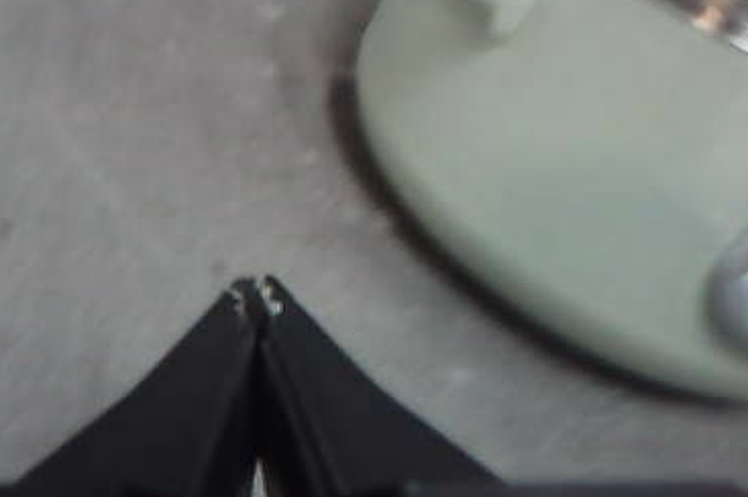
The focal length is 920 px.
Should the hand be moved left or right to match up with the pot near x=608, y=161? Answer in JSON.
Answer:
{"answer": "right"}
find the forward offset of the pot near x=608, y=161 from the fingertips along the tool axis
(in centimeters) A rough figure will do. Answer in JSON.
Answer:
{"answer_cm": 15}
